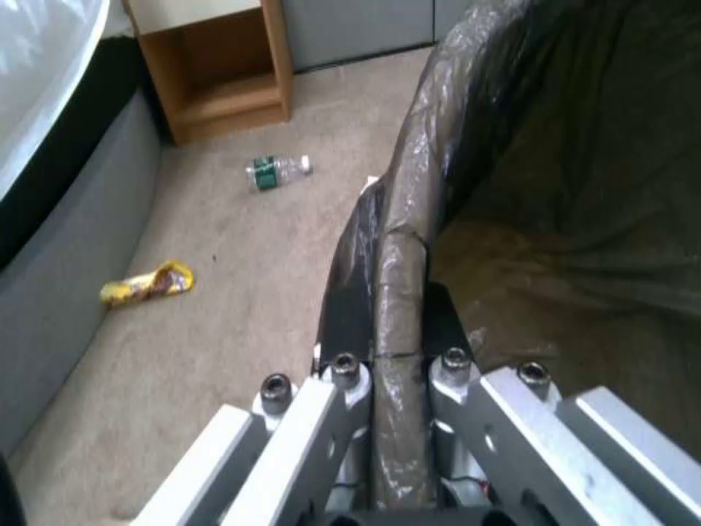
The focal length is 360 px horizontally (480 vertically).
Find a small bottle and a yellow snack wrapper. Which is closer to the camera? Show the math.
Small bottle: pixel (269, 172), depth ≈ 95.9 cm
Yellow snack wrapper: pixel (174, 278), depth ≈ 79.7 cm
Compare the depths: 79.7 < 95.9
Answer: yellow snack wrapper
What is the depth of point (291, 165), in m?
0.987
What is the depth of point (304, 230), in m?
0.870
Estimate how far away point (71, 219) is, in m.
0.719
